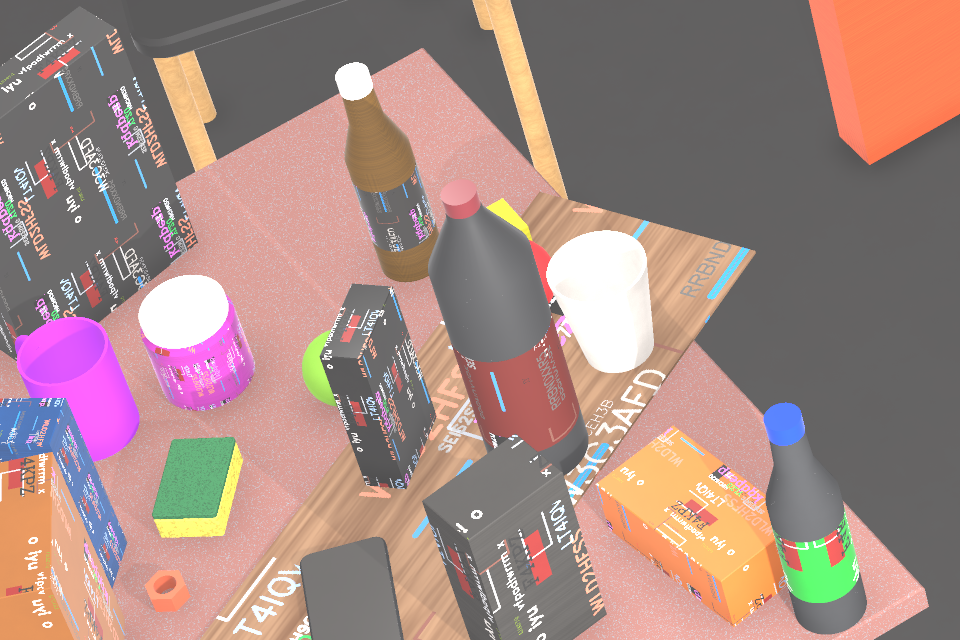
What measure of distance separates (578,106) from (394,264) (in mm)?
1455

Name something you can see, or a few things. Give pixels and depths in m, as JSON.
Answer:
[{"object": "box", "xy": [515, 548], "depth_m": 3.444}, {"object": "bottle", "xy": [504, 331], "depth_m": 3.546}]

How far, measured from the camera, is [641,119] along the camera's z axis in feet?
17.261

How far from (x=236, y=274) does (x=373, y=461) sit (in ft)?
1.090

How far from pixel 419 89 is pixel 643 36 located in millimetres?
1329

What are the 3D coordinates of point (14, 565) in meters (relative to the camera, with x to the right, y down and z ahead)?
(-0.373, 0.197, 3.445)

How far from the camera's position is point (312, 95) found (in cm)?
542.9

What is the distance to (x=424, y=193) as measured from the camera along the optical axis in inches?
151.52

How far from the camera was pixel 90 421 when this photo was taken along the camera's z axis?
378.6cm

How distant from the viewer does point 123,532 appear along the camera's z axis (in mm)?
3752

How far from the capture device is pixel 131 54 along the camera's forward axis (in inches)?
219.07

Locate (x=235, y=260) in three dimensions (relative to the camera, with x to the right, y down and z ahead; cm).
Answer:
(-22.6, -5.5, 396.2)

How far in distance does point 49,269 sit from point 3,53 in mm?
1794

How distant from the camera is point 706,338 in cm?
497.6

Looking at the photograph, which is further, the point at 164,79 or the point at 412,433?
the point at 164,79

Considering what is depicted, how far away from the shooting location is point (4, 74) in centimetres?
379.1

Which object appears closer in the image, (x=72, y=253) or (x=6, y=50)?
(x=72, y=253)

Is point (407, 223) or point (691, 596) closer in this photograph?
point (691, 596)
